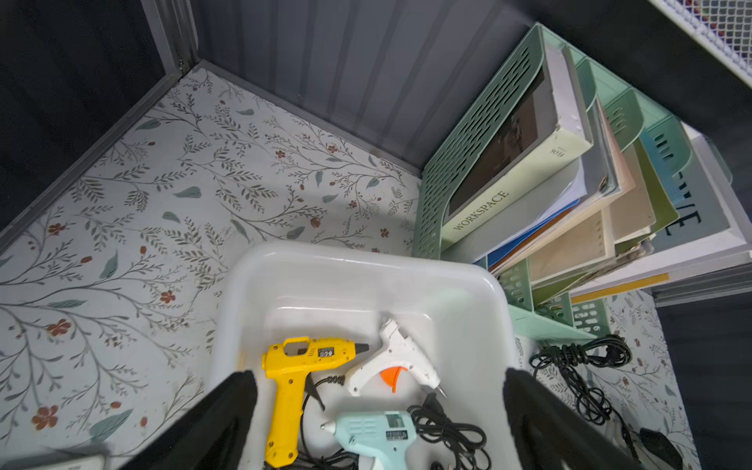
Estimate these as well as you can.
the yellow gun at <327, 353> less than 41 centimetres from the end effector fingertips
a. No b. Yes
b

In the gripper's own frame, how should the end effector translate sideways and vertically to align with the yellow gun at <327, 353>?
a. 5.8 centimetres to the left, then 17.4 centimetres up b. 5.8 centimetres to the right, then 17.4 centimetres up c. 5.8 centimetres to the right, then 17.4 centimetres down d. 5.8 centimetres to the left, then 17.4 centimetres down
d

